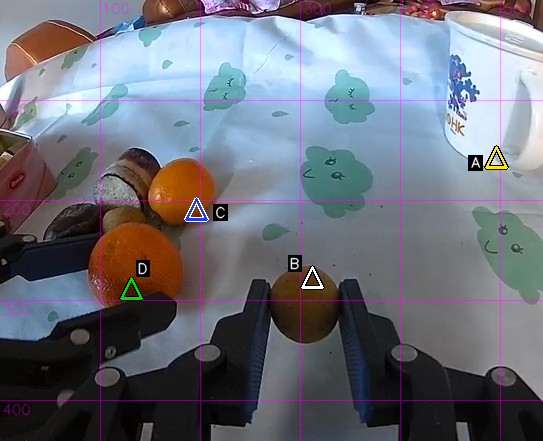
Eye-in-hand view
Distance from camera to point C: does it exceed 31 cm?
nope
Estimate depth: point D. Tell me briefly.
Approximately 13.4 cm.
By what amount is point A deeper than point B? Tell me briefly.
7.8 cm behind.
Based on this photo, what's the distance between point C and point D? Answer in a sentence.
My estimate is 6.4 cm.
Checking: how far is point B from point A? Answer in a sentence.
That's roughly 17.3 cm.
